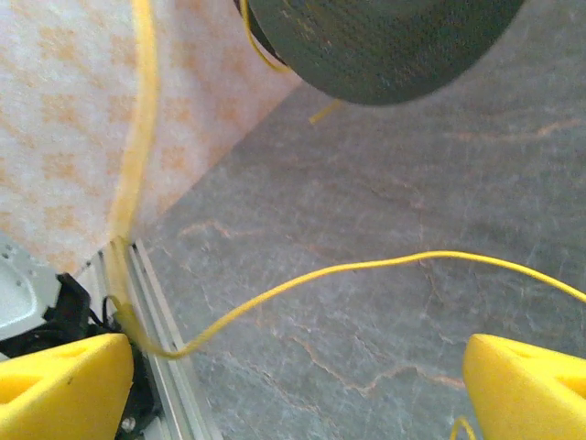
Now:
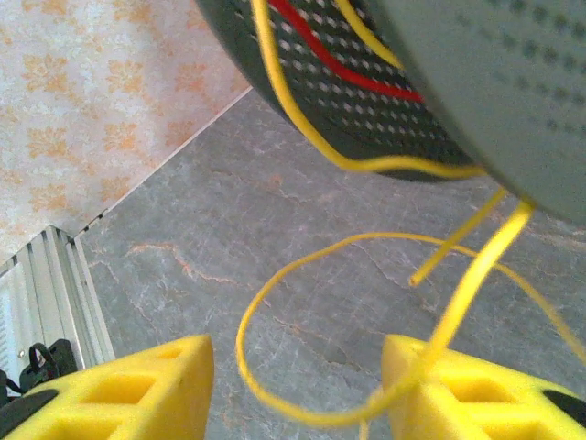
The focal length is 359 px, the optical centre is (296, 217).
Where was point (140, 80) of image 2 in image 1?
[188, 112]
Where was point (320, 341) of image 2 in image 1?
[332, 250]
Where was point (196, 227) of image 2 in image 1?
[232, 204]
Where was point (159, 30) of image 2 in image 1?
[201, 74]
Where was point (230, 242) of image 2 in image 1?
[259, 206]
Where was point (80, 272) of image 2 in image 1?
[140, 263]
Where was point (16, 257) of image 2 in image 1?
[89, 262]
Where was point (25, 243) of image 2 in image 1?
[97, 250]
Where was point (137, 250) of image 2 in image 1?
[186, 231]
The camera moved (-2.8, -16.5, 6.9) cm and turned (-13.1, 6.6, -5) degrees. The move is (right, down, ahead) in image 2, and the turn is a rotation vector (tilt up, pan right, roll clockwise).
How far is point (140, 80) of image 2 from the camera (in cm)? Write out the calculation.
Match in image 1: (188, 112)
Lens distortion: small
Without the rotation = (188, 112) rotated by (13.1, -6.6, 5) degrees = (141, -6)
Parallax in y = -6 − 80 = -86 px
Pixels from centre = -6 − 217 = -223 px
Depth = (focal length × move down − pixels from centre × move ahead) / parallax = (359 × (-16.5) − (-223) × 6.9) / (-86) = (-5923.5 − (-1538.7)) / (-86) = -4384.8 / (-86) = 51.0 cm
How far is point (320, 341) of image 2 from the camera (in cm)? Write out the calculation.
Match in image 1: (332, 250)
Lens distortion: small
Without the rotation = (332, 250) rotated by (13.1, -6.6, 5) degrees = (291, 169)
Parallax in y = 169 − 341 = -172 px
Pixels from centre = 169 − 217 = -48 px
Depth = (focal length × move down − pixels from centre × move ahead) / parallax = (359 × (-16.5) − (-48) × 6.9) / (-172) = (-5923.5 − (-331.2)) / (-172) = -5592.3 / (-172) = 32.5 cm
